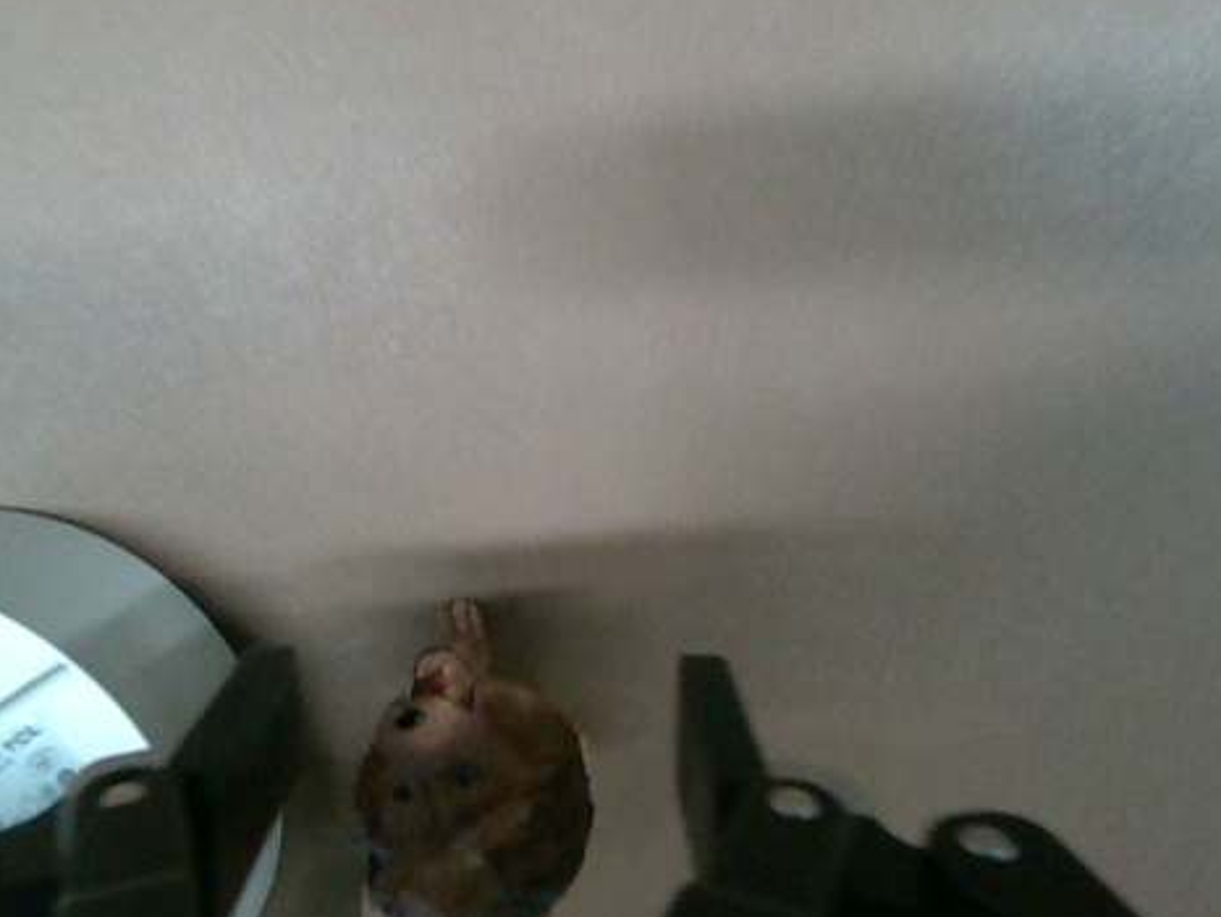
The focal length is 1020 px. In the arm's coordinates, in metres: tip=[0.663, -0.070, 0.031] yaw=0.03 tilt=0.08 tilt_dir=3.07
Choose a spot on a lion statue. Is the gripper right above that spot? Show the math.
Lion statue: pixel (467, 792)
Going straight down, the gripper lands at: (484, 741)
Error right in the image ≈ 0.002 m
Error up in the image ≈ 0.008 m, ignoring height (the point only appears below the landing spot because of the viewpoint)
Image right, in the arm's axes = (cos(yaw), sin(yaw)) = (cos(0.03), sin(0.03)) = (1.000, 0.030)
Image up, in the arm's axes = (-sin(yaw), cos(yaw)) = (-0.030, 1.000)
Move = error right · image right + error up · image up = 0.002 · (1.000, 0.030) + 0.008 · (-0.030, 1.000) = (0.002, 0.008) m
Goal = tip + move = (0.663, -0.070) + (0.002, 0.008) = (0.665, -0.062) m
Length of the move = √(0.002² + 0.008²) = 0.008 m
Lined up (within 0.02 m)? 0.008 < 0.02, so yes
